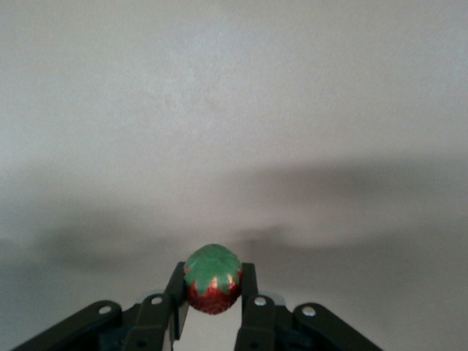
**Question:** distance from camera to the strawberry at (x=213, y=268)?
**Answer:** About 13.2 cm.

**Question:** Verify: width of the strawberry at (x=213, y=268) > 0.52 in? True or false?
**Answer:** true

